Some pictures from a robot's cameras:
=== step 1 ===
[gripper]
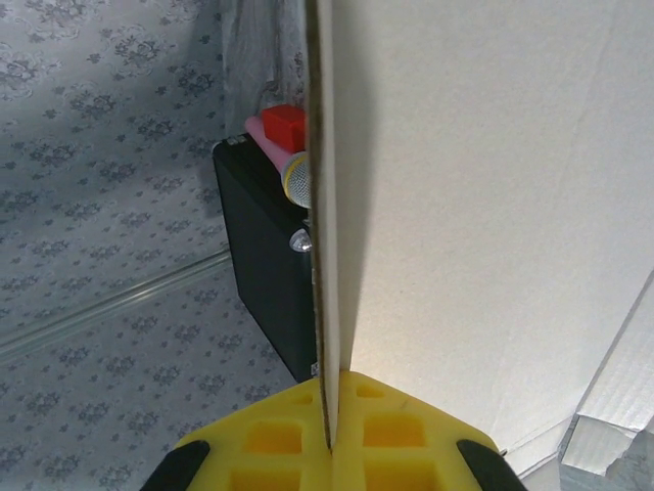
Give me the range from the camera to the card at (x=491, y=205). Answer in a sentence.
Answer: The card at (x=491, y=205) sits about 0.118 metres away.
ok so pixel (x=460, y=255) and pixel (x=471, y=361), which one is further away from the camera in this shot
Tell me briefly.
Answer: Pixel (x=471, y=361), I'd say.
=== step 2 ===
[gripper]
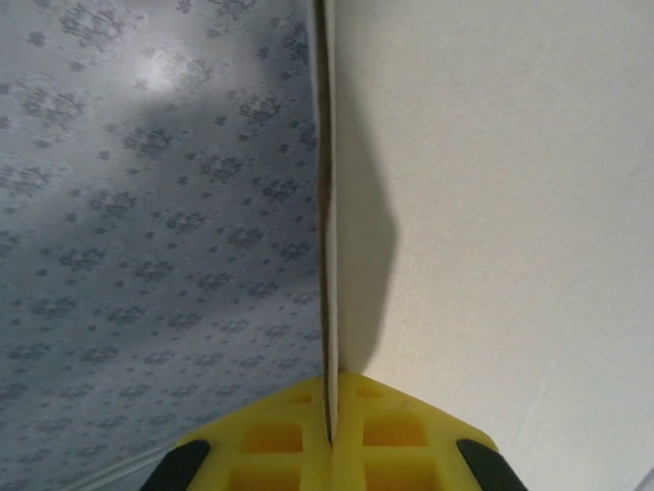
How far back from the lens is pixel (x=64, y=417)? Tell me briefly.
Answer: Close to 0.644 metres.
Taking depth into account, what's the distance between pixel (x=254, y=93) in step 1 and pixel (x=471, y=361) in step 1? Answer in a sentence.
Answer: My estimate is 0.412 metres.
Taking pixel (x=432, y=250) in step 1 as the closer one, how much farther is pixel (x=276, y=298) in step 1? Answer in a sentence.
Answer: It's 0.366 metres deeper.
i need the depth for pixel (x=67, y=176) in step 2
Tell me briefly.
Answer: 0.423 metres, roughly.
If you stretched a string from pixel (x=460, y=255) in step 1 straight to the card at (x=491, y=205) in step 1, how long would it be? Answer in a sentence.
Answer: My estimate is 0.017 metres.
